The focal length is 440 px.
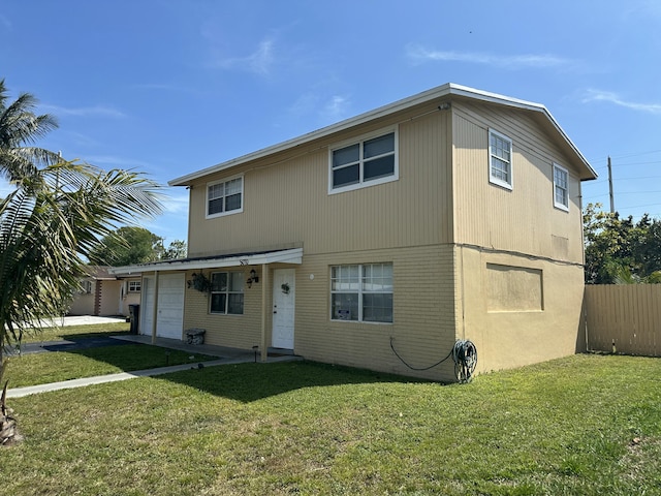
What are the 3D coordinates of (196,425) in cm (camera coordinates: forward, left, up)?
(574, 173, -229)

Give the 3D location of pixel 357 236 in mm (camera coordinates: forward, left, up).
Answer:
(10258, -632, 274)

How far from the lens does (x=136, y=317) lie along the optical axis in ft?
56.7

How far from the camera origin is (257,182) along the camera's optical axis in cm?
1334

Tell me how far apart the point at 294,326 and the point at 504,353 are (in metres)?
5.07

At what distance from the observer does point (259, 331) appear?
1239cm

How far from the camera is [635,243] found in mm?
26531

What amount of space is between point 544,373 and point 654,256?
72.6 feet

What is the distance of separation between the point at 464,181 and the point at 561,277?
231 inches

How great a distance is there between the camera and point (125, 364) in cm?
1034

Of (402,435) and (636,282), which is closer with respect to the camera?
(402,435)

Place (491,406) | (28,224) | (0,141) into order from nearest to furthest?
(28,224) → (491,406) → (0,141)

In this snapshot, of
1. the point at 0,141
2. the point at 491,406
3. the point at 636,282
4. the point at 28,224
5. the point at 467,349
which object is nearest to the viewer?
the point at 28,224

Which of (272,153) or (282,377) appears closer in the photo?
(282,377)

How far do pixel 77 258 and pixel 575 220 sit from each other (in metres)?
14.1

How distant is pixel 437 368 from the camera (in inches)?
336

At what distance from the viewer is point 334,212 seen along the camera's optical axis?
35.8 feet

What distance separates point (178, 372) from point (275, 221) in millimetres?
5015

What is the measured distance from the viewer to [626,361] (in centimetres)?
1140

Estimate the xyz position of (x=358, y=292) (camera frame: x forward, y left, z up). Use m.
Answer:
(10.22, -0.65, -1.03)

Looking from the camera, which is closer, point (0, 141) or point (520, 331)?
point (520, 331)

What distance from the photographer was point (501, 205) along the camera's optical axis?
10.5 m

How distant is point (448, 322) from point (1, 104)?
1090 inches
